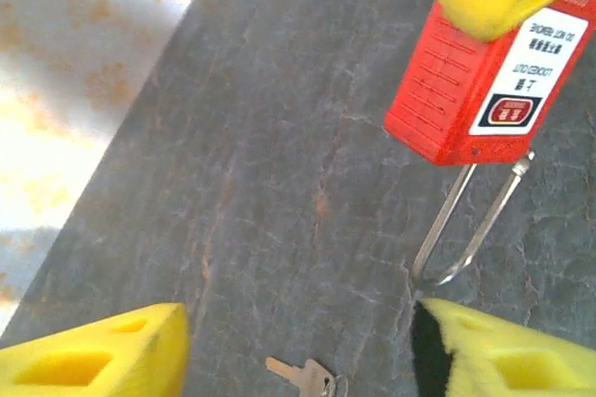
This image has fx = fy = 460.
in-plane offset from the gripper axis to the silver key at (x=316, y=383) (cm)	right 1.2, down 14.9
the silver key at (x=316, y=383) distance along gripper axis (cm)	10.2
